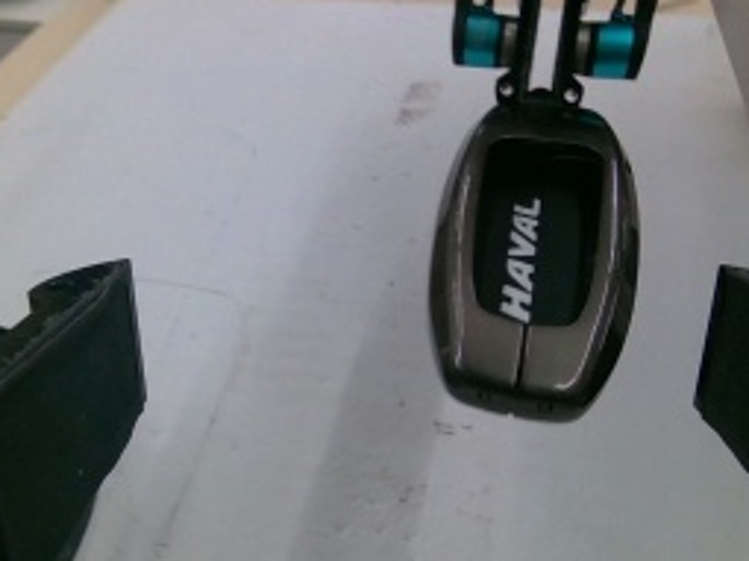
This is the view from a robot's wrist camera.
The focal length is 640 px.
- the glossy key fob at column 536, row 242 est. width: 40 mm.
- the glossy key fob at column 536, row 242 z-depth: 140 mm.
